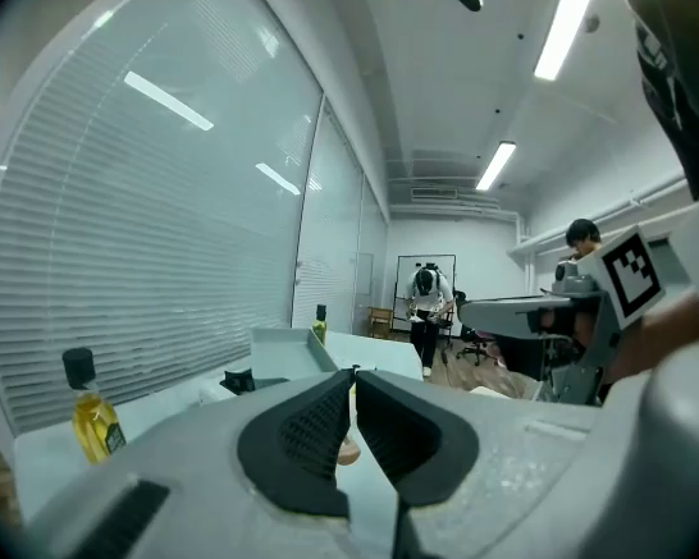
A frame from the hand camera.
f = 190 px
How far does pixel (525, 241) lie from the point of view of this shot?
2.83 meters.

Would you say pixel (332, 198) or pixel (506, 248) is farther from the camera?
Pixel (506, 248).

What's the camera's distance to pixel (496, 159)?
1.79 meters.

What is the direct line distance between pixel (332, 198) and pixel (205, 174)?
0.95 meters.

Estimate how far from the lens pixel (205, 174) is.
0.47 meters.

